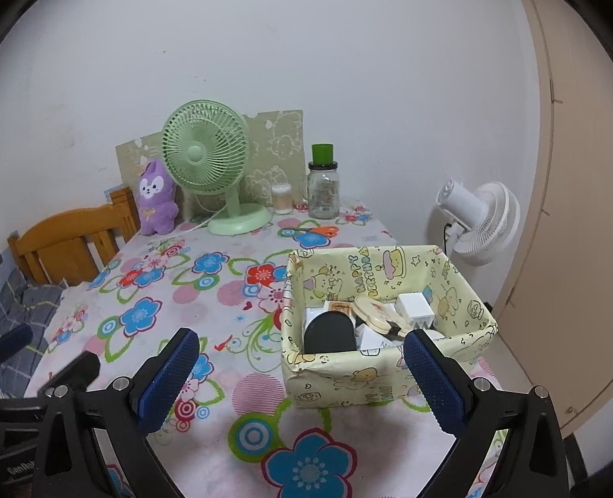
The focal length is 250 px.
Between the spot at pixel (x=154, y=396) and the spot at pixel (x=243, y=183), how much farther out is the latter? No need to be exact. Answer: Roughly 25 inches.
